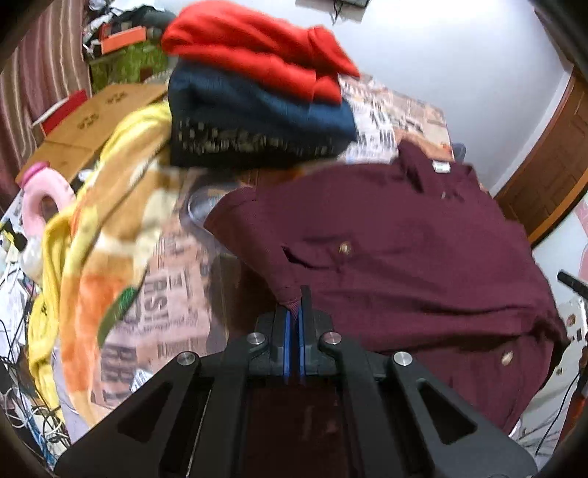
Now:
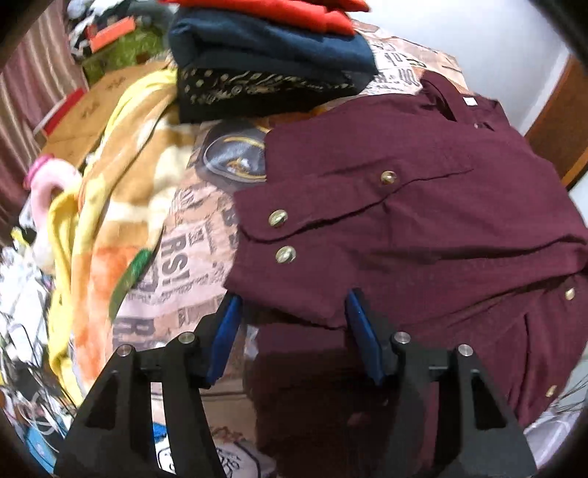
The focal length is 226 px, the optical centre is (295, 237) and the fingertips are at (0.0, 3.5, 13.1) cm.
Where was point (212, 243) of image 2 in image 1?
[189, 290]
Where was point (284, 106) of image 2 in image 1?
[267, 161]
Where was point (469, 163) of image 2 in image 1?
[423, 240]
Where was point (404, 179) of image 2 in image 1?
[358, 251]
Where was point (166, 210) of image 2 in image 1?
[150, 251]
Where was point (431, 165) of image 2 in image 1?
[387, 241]
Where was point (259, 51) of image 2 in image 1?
[248, 114]
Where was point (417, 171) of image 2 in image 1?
[372, 245]
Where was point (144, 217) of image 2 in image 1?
[130, 253]
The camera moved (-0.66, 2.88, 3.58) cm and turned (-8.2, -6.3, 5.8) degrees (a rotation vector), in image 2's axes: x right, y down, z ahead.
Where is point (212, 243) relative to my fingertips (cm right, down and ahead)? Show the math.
In image 1: (189, 290)
Lens distortion: too large to triangulate
Depth ~ 20.1 cm
Right of the camera ~ -7.8 cm
Down from the camera ~ 0.6 cm
Offset = (right, down, depth) - fingertips = (-7.8, 0.6, 20.1) - (0.0, 3.5, 13.1) = (-7.8, -2.9, 7.0) cm
Between the fingers? no
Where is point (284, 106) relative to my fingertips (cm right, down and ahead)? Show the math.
In image 1: (267, 161)
Lens distortion: too large to triangulate
Depth ~ 27.9 cm
Right of the camera ~ -1.5 cm
Down from the camera ~ -18.2 cm
Offset = (right, down, depth) - fingertips = (-1.5, -18.2, 27.9) - (0.0, 3.5, 13.1) = (-1.5, -21.7, 14.8) cm
Between the fingers? no
